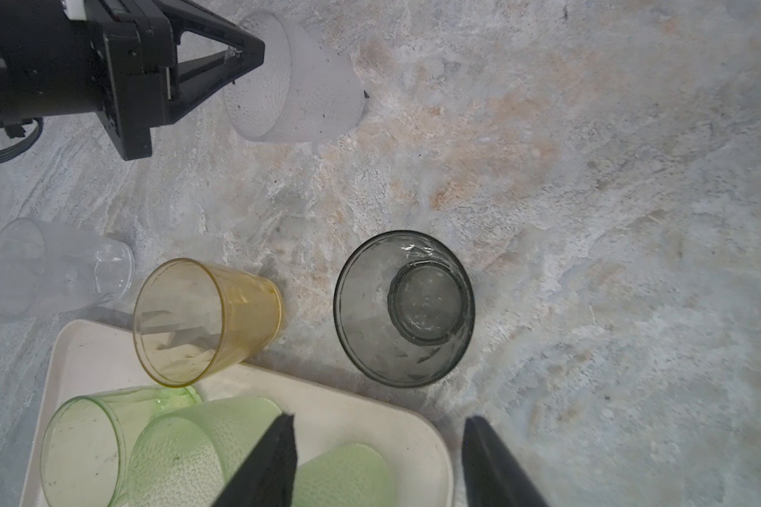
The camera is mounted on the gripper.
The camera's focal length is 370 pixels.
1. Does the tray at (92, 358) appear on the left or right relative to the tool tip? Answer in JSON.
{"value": "left"}
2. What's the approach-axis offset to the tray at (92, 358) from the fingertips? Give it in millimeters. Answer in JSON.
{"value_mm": 202}
